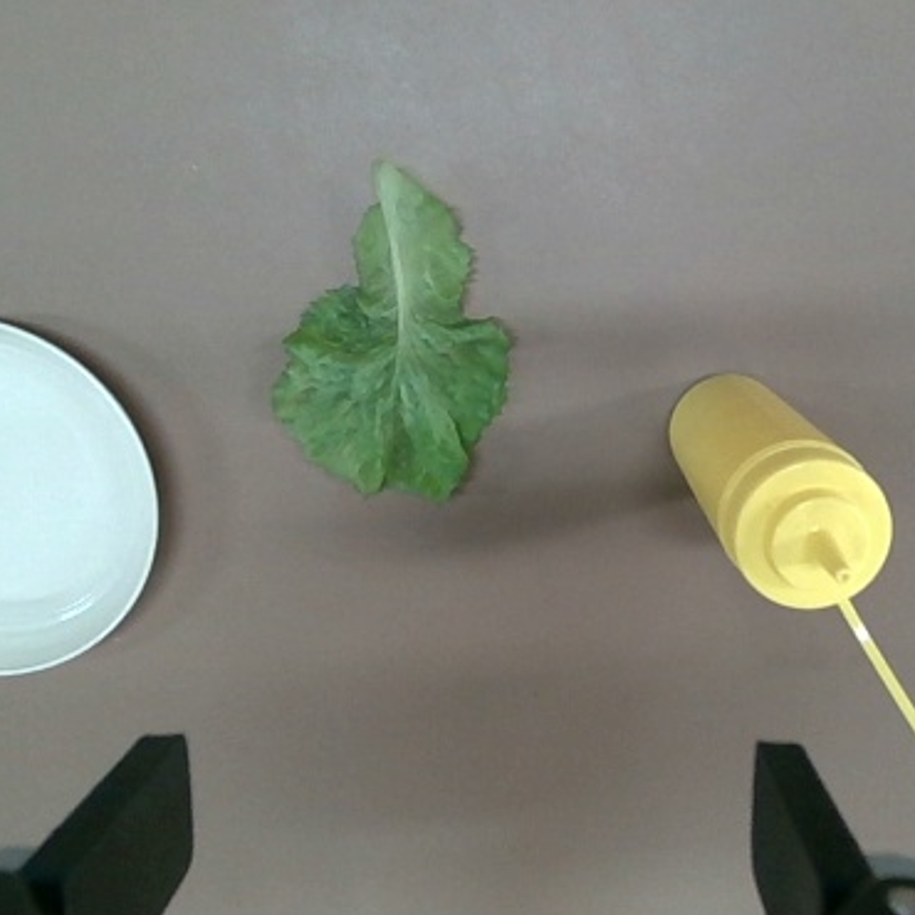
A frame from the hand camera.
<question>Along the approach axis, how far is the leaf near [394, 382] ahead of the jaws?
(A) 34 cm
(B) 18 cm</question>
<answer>(A) 34 cm</answer>
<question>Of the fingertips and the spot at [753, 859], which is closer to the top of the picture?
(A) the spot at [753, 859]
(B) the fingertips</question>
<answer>(B) the fingertips</answer>
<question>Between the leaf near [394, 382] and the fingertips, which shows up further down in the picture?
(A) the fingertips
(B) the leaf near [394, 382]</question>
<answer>(A) the fingertips</answer>
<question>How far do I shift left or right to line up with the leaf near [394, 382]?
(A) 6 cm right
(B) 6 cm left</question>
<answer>(B) 6 cm left</answer>
